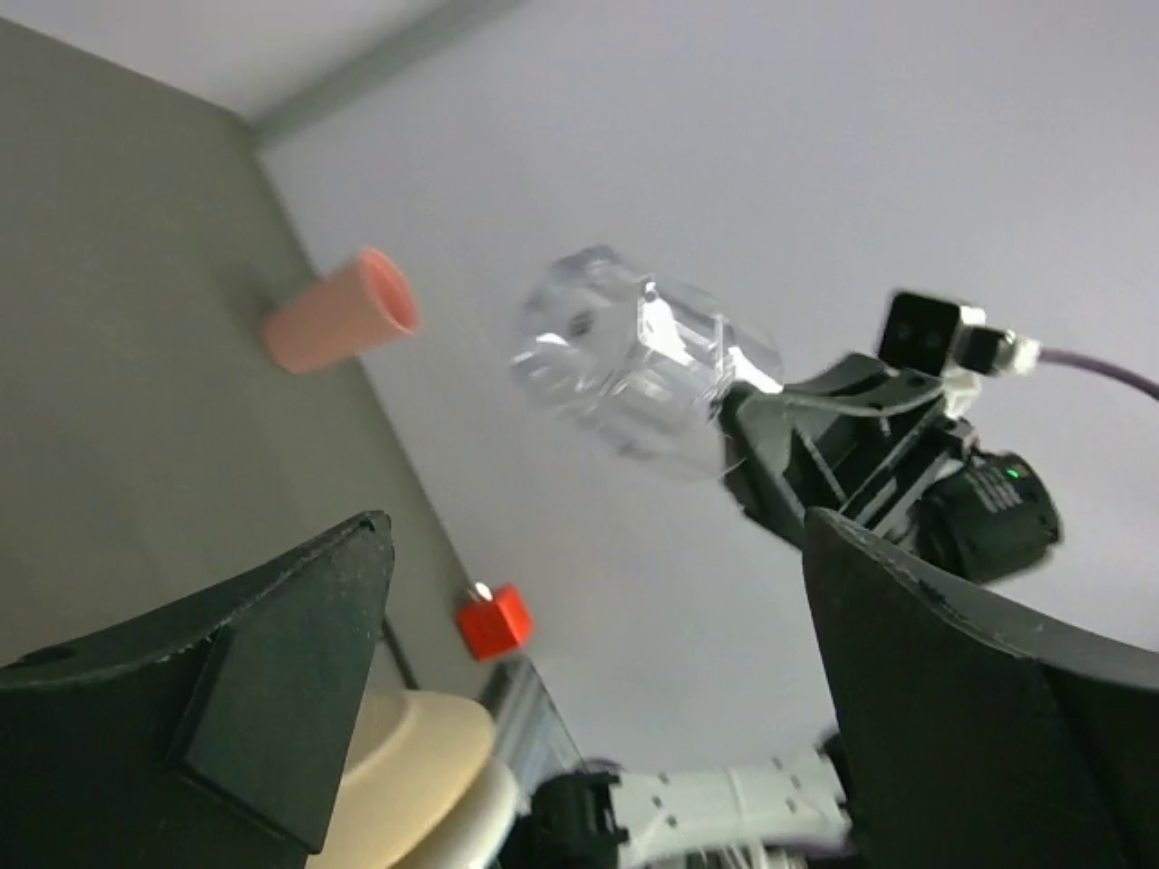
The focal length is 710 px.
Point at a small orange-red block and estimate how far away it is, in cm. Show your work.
Location: (497, 625)
Edges: (464, 639), (528, 609)
Apparent span = sqrt((528 - 464)^2 + (639 - 609)^2) = 71 px
Physical span: about 8.0 cm
Depth = focal length * physical span / apparent span = 710 * 8.0 / 71 = 80.0 cm
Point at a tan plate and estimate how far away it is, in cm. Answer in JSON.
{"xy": [421, 746], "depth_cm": 32.3}
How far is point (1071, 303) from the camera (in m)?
0.744
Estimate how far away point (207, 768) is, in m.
0.081
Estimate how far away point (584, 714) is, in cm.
90.6
